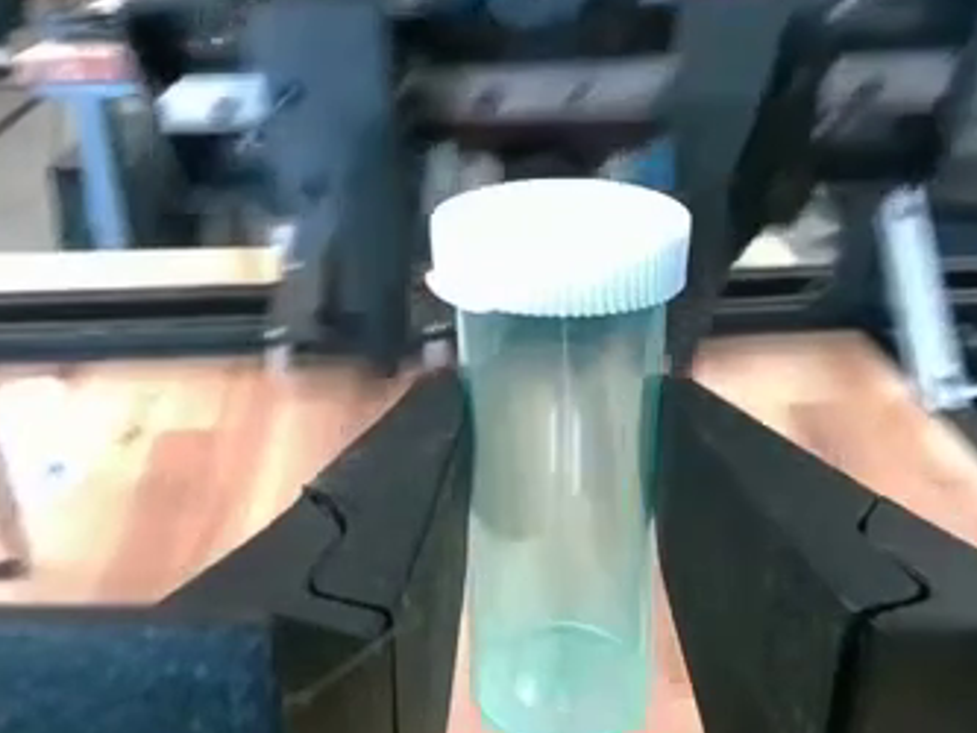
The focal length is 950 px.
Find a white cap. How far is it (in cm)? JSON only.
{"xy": [550, 247], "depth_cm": 9.5}
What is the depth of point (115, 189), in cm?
164.4
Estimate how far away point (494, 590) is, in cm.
10.7
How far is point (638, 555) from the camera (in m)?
0.107
